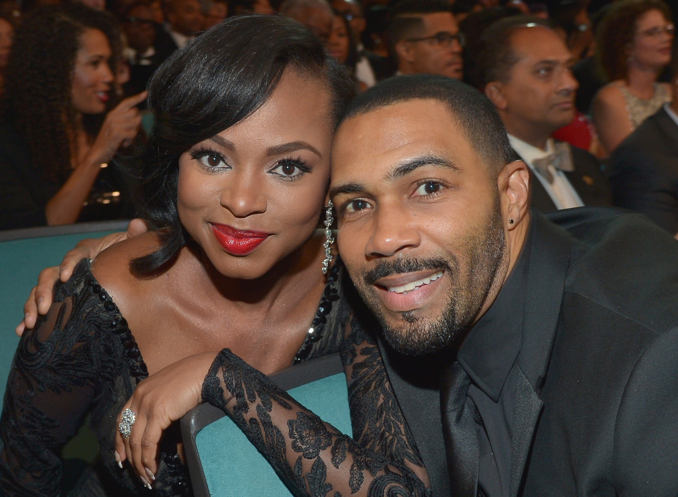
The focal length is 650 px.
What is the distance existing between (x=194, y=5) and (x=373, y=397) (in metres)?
4.98

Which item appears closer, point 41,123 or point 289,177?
point 289,177

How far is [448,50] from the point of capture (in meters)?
4.82

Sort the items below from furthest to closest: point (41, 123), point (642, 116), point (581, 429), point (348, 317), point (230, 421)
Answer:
point (642, 116) → point (41, 123) → point (348, 317) → point (230, 421) → point (581, 429)

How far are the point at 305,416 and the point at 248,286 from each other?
0.60m

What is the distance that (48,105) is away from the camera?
3.34 m

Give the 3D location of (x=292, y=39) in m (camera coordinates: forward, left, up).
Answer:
(1.74, 0.12, 0.56)

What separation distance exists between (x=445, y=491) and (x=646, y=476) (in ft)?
1.82

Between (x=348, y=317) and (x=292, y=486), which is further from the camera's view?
(x=348, y=317)

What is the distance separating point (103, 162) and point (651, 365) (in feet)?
9.18

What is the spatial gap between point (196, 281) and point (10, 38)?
2.72 metres

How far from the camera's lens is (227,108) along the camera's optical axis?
1629 millimetres

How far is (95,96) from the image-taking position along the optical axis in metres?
3.50

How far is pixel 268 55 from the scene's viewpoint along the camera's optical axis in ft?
5.49

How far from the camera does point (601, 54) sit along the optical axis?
486 cm

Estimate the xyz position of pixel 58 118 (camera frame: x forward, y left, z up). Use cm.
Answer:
(334, 144, 67)

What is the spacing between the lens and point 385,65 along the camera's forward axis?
5.67 meters

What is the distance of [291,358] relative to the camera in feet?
6.86

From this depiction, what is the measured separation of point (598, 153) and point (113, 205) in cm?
382

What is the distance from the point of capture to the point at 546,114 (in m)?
3.49

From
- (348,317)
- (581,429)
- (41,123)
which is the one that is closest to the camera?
(581,429)

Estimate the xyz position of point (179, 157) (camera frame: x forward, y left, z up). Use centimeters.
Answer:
(181, 44, 25)

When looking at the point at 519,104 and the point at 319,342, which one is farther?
the point at 519,104
